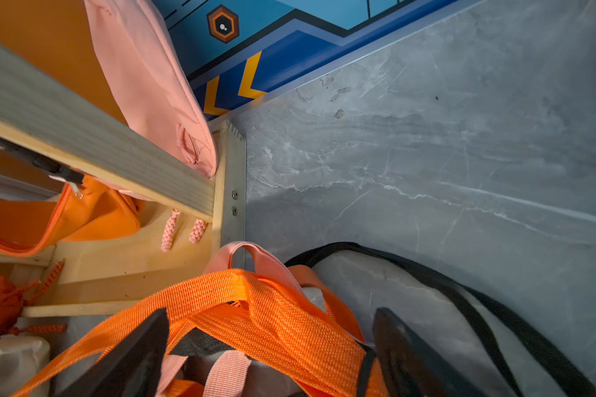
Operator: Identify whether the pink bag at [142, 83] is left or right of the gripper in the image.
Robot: It's left for the pink bag at [142, 83].
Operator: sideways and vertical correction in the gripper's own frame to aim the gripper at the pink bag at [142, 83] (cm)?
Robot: To center the pink bag at [142, 83] on the tool axis, the gripper moves 16.2 centimetres to the left and 7.9 centimetres up.
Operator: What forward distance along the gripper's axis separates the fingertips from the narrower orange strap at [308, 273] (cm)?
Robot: Estimated 10.9 centimetres.
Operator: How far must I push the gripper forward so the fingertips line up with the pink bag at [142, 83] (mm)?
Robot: Roughly 239 millimetres.
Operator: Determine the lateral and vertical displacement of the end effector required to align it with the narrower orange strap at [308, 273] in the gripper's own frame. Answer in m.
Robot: The gripper should go 0.036 metres to the right and 0.083 metres down.
